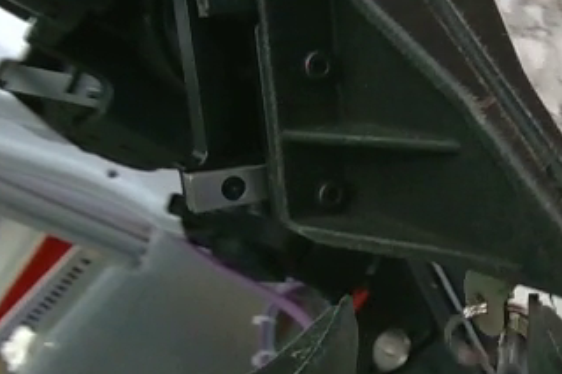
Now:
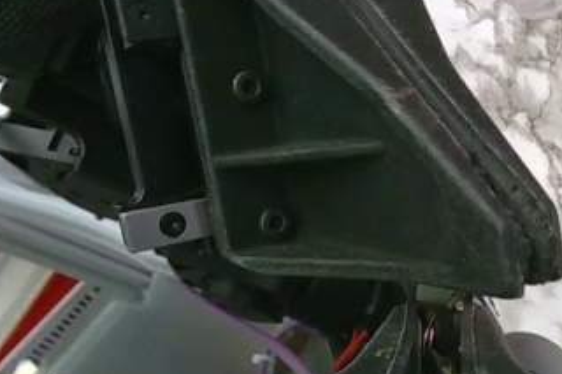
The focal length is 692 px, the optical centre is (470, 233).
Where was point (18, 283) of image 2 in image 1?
[7, 251]
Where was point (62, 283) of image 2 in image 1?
[55, 248]
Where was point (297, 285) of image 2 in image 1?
[301, 245]
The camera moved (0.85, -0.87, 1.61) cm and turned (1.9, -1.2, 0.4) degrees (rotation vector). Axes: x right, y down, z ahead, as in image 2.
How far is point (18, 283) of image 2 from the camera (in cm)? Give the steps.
Same point in image 1: (7, 251)
Lens distortion: too large to triangulate
Estimated depth ≈ 181.0 cm
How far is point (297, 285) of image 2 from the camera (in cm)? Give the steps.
Same point in image 1: (301, 245)
Lens distortion: small
Without the rotation = (301, 245) rotated by (-1.9, 1.2, -0.4) degrees = (316, 269)
Parallax in x = 316 − 297 = 19 px
Pixels from centre = 316 − 470 = -154 px
Depth = (focal length × move right − pixels from centre × move ahead) ÷ parallax = (692 × 0.85 − (-154) × 1.61) ÷ 19 = (588.2 − (-247.94)) ÷ 19 = 836.14 ÷ 19 = 44.0 cm
